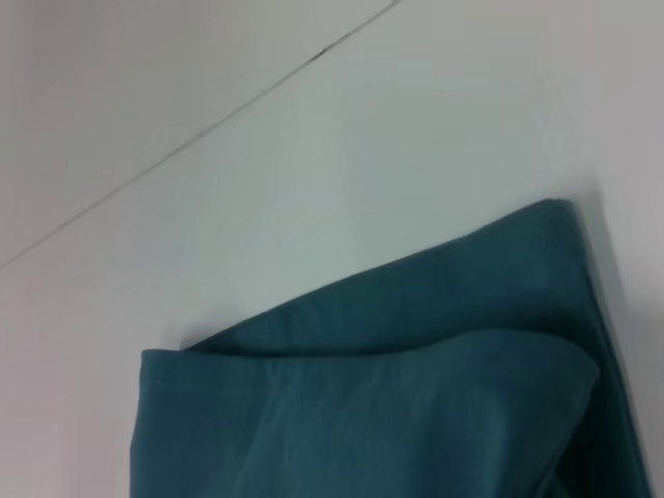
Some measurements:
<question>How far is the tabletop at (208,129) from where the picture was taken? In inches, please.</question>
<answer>16.5in.</answer>
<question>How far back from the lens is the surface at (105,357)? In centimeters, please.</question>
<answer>42.6cm.</answer>
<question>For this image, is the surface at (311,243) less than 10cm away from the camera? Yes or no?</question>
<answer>No.</answer>
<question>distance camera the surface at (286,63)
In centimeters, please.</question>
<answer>38.2cm.</answer>
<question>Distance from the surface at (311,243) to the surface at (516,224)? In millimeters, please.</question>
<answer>116mm.</answer>
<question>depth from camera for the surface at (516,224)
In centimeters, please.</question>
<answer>24.7cm.</answer>
